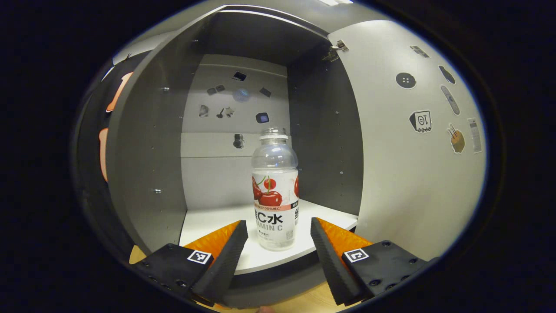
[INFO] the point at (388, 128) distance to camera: 18.7cm
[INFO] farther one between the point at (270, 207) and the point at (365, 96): The point at (365, 96)
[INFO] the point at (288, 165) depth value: 17.1cm
